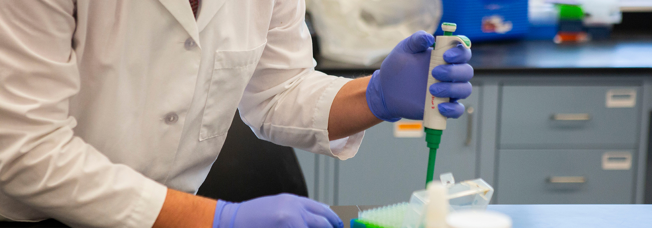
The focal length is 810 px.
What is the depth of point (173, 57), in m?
1.113
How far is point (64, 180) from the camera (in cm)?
100.3
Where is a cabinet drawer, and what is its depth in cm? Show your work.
Pixel: (567, 117)
Edge pixels: (500, 117), (637, 118)
Apparent span = sqrt((637 - 500)^2 + (118 - 117)^2) = 137 px
Physical span: about 33.5 cm
Depth = focal length * physical span / apparent span = 810 * 33.5 / 137 = 198.1 cm
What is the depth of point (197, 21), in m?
1.124
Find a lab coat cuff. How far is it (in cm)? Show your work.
Pixel: (322, 123)
Edge pixels: (326, 87), (344, 159)
Apparent span = sqrt((344 - 326)^2 + (159 - 87)^2) = 74 px
Physical span: about 12.2 cm
Depth = focal length * physical span / apparent span = 810 * 12.2 / 74 = 133.5 cm
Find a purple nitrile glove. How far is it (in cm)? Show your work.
Pixel: (412, 80)
Edge pixels: (366, 95), (469, 65)
Apparent span = sqrt((469 - 366)^2 + (95 - 65)^2) = 107 px
Physical span: about 16.3 cm
Depth = focal length * physical span / apparent span = 810 * 16.3 / 107 = 123.4 cm
